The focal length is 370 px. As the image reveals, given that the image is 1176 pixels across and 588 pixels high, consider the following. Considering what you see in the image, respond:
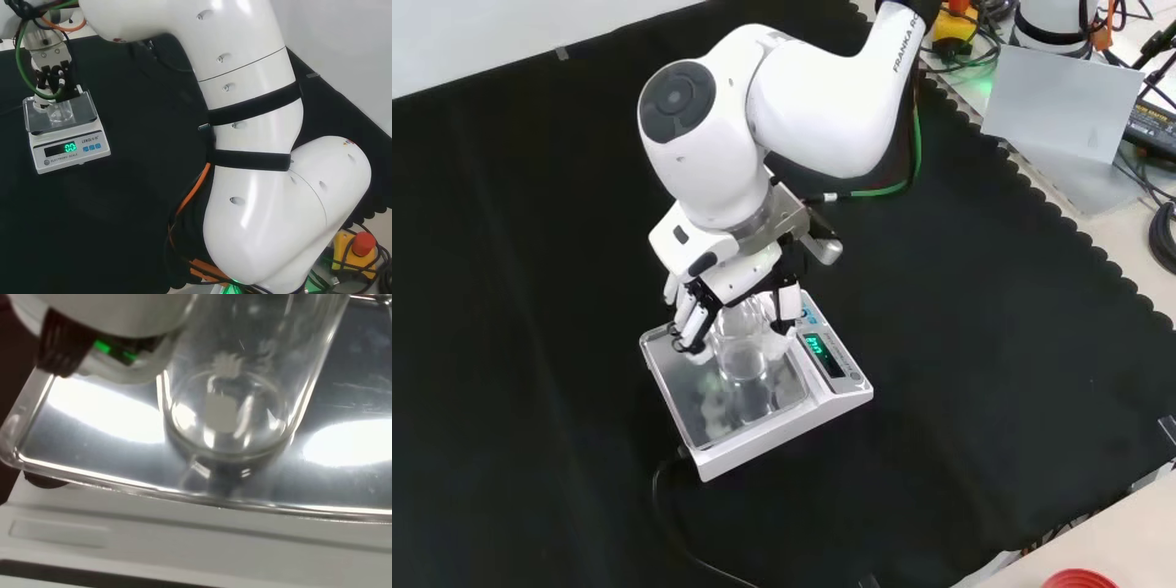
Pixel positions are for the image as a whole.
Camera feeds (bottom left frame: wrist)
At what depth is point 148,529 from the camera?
15.3 centimetres

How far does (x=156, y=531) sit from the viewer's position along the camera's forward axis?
15.3cm

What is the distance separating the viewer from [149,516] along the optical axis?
15.7 centimetres
